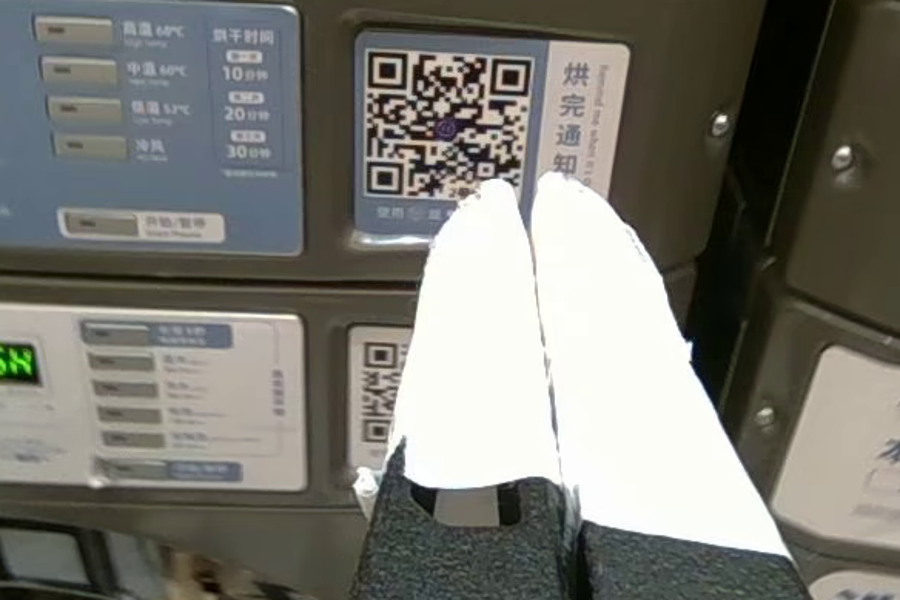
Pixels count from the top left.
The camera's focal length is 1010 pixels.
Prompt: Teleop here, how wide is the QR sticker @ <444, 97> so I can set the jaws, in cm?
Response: Something like 6.2 cm.

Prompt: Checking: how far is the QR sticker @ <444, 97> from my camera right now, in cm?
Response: About 37.0 cm from the camera.

